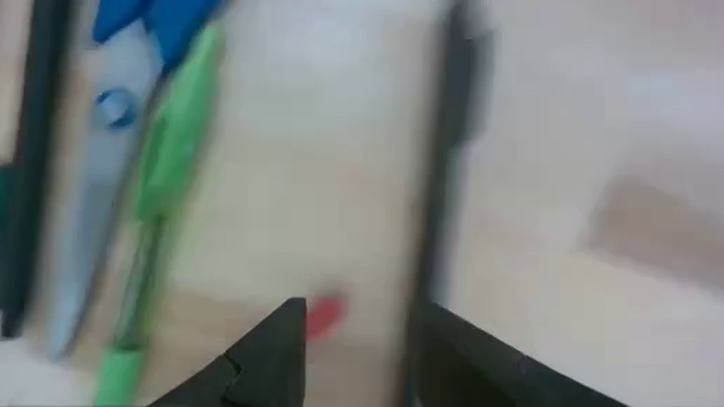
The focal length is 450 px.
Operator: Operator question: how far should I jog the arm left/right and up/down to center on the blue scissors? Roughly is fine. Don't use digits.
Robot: left six centimetres and up seven centimetres
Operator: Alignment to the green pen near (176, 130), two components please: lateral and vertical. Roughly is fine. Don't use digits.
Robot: left five centimetres and up four centimetres
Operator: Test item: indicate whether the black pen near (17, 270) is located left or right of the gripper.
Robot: left
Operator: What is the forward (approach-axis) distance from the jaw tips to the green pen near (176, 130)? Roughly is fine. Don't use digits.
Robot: three centimetres
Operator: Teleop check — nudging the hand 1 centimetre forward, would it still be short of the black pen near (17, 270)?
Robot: yes
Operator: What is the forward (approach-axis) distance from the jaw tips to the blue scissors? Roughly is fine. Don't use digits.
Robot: four centimetres
